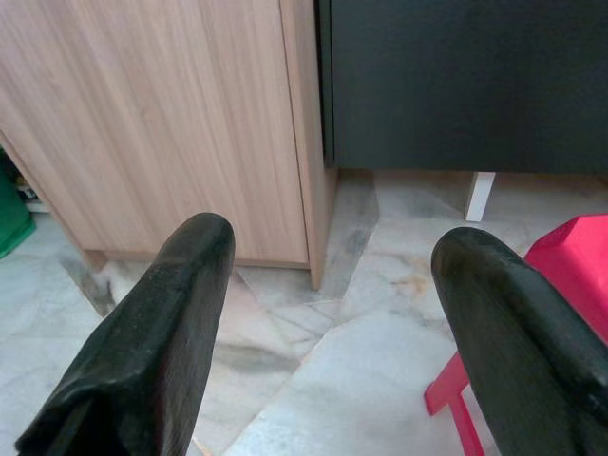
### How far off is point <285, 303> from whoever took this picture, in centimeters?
85.7 cm.

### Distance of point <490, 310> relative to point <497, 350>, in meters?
0.008 m.

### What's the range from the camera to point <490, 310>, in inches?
3.0 in.

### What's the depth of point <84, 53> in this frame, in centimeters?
55.6 cm.

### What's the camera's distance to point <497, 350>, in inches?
2.9 in.

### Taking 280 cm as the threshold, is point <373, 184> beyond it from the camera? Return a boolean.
False

